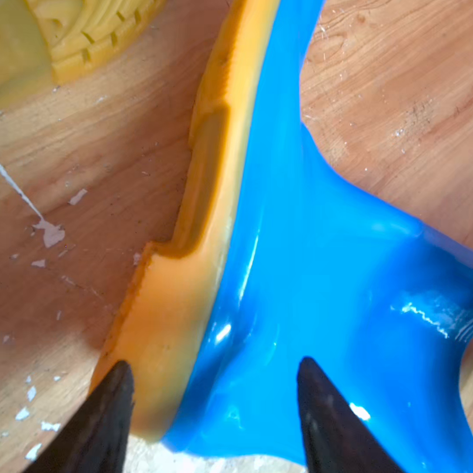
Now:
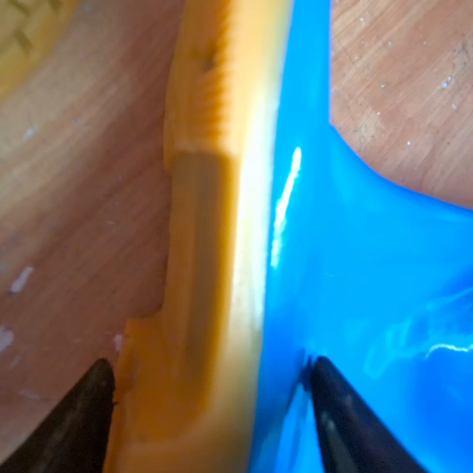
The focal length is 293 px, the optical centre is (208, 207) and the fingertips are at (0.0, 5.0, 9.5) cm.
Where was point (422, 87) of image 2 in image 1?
[380, 132]
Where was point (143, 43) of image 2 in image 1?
[186, 58]
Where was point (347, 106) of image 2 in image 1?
[323, 132]
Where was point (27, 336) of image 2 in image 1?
[74, 237]
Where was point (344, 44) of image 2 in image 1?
[326, 89]
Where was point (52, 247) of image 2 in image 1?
[102, 180]
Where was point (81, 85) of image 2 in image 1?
[140, 76]
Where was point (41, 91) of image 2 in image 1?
[113, 74]
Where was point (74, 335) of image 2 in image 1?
[106, 245]
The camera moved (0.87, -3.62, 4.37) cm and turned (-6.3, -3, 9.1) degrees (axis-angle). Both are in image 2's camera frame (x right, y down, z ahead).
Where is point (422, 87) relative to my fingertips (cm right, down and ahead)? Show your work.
In image 1: (380, 132)
Lens distortion: small
With the camera's turn undone = (380, 132) rotated by (6.3, 3, -9.1) degrees = (391, 64)
Parallax in x = 391 − 422 = -31 px
Pixels from centre = 391 − 208 = 183 px
Depth = (focal length × move right − pixels from centre × move ahead) ÷ parallax = (293 × 0.87 − 183 × 4.37) ÷ (-31) = (254.91 − 799.71) ÷ (-31) = -544.8 ÷ (-31) = 17.6 cm
Right of the camera ≈ 12.9 cm
Down from the camera ≈ -6.8 cm
Offset = (right, down, depth) − fingertips = (12.9, -6.8, 17.6) − (0.0, 5.0, 9.5) = (12.9, -11.8, 8.1) cm
Between the fingers? no
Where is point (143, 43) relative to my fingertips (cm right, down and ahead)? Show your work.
In image 1: (186, 58)
Lens distortion: small
With the camera's turn undone = (186, 58) rotated by (6.3, 3, -9.1) degrees = (173, 20)
Parallax in x = 173 − 143 = 30 px
Pixels from centre = 173 − 208 = -35 px
Depth = (focal length × move right − pixels from centre × move ahead) ÷ parallax = (293 × 0.87 − (-35) × 4.37) ÷ 30 = (254.91 − (-152.95)) ÷ 30 = 407.86 ÷ 30 = 13.6 cm
Right of the camera ≈ -3.0 cm
Down from the camera ≈ -7.1 cm
Offset = (right, down, depth) − fingertips = (-3.0, -7.1, 13.6) − (0.0, 5.0, 9.5) = (-3.0, -12.1, 4.1) cm
Between the fingers? no
